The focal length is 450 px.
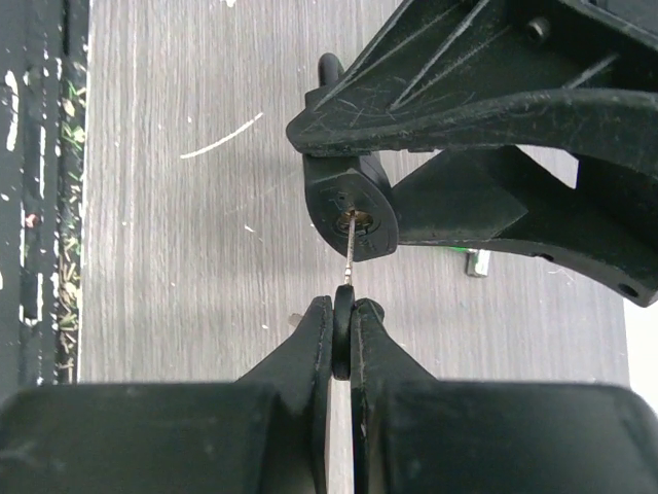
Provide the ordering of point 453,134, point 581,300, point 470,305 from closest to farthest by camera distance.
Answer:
point 453,134, point 470,305, point 581,300

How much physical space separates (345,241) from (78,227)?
216 mm

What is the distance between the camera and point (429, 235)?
0.18 m

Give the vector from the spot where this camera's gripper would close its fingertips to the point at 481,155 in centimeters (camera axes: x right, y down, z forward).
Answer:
(6.1, -5.8, 3.7)

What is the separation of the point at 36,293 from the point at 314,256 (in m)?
0.20

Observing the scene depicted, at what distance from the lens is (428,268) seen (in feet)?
1.47

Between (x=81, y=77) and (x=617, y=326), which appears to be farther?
(x=617, y=326)

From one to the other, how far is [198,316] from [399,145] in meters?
0.24

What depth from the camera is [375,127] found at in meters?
0.13

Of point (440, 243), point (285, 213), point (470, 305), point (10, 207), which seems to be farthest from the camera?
point (470, 305)

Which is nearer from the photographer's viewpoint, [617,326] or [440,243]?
[440,243]

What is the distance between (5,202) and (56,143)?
0.05 m

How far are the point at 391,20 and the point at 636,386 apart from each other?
28.63 inches

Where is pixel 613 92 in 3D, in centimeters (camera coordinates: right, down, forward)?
(6.2, -3.4, 9.4)

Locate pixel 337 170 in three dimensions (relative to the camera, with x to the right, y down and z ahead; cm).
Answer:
(0.3, -2.4, 14.3)

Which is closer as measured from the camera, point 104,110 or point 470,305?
point 104,110

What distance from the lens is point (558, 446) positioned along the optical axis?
0.03 metres

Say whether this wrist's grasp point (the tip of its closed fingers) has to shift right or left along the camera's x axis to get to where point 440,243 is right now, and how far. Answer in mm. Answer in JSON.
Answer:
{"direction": "right", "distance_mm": 42}

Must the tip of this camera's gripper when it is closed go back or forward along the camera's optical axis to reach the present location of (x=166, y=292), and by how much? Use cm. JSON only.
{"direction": "forward", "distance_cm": 17.2}

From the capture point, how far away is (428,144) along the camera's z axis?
127mm

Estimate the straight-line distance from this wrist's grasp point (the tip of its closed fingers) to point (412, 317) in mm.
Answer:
297

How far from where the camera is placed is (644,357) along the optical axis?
63.6 centimetres

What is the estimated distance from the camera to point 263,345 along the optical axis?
1.159ft

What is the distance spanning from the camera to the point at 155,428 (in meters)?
0.03

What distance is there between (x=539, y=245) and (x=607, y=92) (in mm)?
78

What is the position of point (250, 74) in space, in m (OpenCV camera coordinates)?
(-0.064, -0.142, 0.371)

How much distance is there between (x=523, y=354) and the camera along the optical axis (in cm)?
51.0
